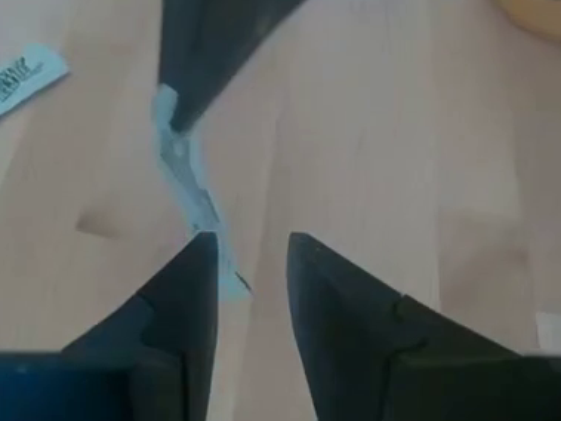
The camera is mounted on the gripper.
From the viewpoint of this photo, point x=355, y=347 is 2.9 in away.
From the viewpoint of this photo, point x=472, y=60 is 13.3 in away.
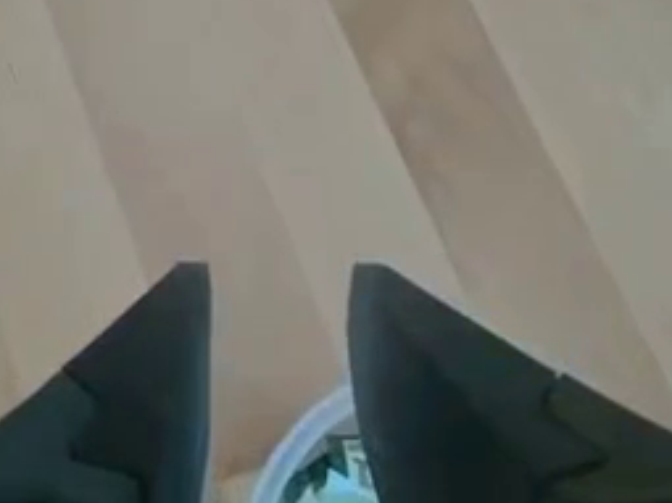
From the viewpoint of this photo, point x=483, y=61 is 11.9 in away.
From the viewpoint of this photo, point x=641, y=6 is 12.6 in away.
